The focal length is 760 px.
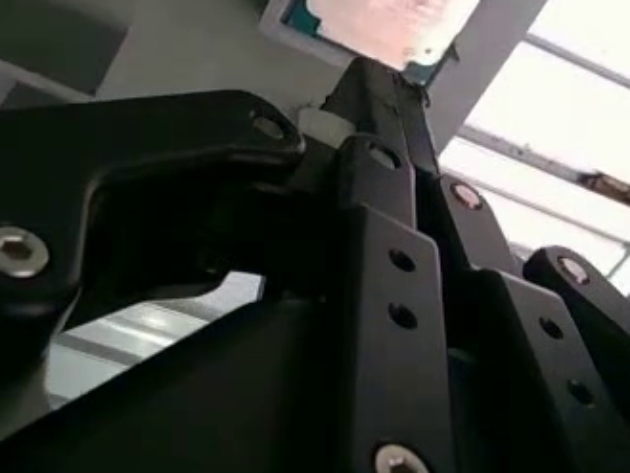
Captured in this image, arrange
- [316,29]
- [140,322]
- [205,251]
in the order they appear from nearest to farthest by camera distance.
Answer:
[205,251], [316,29], [140,322]

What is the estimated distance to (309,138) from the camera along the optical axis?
127 millimetres

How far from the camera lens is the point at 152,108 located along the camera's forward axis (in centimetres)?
10.3

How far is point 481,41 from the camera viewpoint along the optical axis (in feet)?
0.734

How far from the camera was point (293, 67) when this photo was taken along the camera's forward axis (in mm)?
232

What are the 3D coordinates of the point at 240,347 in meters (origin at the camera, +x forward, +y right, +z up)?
(0.080, -0.008, -0.011)

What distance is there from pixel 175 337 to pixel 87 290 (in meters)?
0.226

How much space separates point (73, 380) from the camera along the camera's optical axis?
0.336 metres

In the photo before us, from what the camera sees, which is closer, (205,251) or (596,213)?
(205,251)

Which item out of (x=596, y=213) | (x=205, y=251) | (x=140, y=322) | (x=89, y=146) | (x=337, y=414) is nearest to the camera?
(x=337, y=414)

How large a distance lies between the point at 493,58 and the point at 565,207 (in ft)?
0.240

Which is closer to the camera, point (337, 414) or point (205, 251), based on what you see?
point (337, 414)

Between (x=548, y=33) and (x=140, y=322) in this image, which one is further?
(x=140, y=322)

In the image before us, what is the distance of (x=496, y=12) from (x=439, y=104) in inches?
1.38

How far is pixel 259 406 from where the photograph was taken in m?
0.075

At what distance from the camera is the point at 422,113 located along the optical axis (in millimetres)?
149

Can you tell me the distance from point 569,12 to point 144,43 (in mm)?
130

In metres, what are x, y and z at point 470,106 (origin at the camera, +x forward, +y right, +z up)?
(0.240, 0.050, 0.042)

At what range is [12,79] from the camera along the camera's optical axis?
0.198 m

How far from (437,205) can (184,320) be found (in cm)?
20.8

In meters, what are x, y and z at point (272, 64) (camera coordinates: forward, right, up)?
(0.231, -0.013, 0.054)

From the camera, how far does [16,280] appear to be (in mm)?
69

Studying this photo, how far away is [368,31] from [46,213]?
0.486 feet
